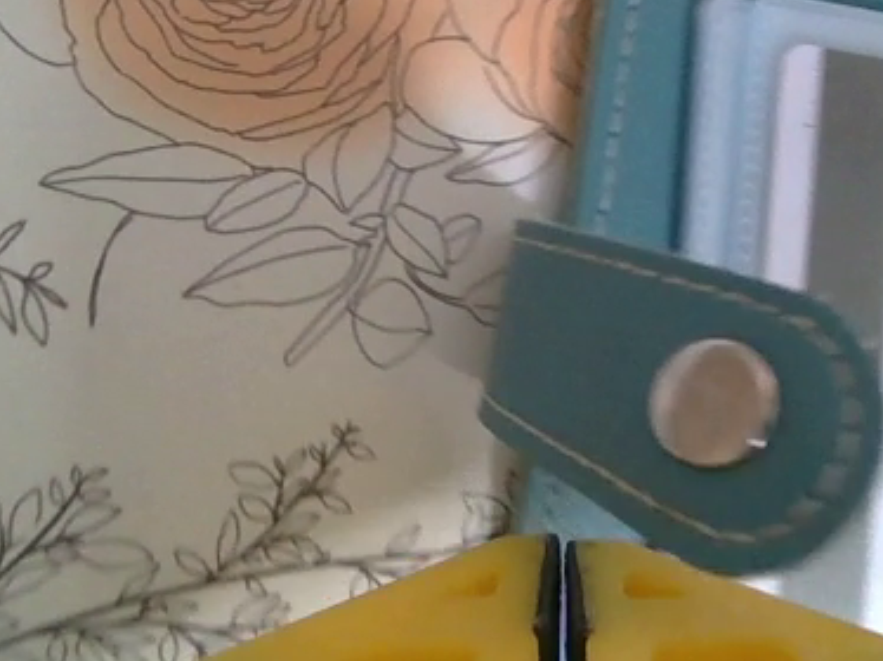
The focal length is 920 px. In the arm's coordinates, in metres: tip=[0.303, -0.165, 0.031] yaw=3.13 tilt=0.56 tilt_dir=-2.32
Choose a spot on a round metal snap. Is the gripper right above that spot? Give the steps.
Round metal snap: at (711, 400)
Going straight down, the gripper lands at: (506, 524)
Gap right in the picture ≈ -0.001 m
Gap up in the picture ≈ 0.025 m
Picture right, in the arm's axes = (cos(yaw), sin(yaw)) = (cos(3.13), sin(3.13)) = (-1.000, 0.012)
Picture up, in the arm's axes = (-sin(yaw), cos(yaw)) = (-0.012, -1.000)
Move = gap right × picture right + gap up × picture up = -0.001 × (-1.000, 0.012) + 0.025 × (-0.012, -1.000) = (0.001, -0.025) m
Target = tip + move = (0.303, -0.165) + (0.001, -0.025) = (0.304, -0.190) m
Distance to move = √(0.001² + (-0.025)²) = 0.025 m
Lined up (within 0.02 m)? 0.025 ≥ 0.02, so no
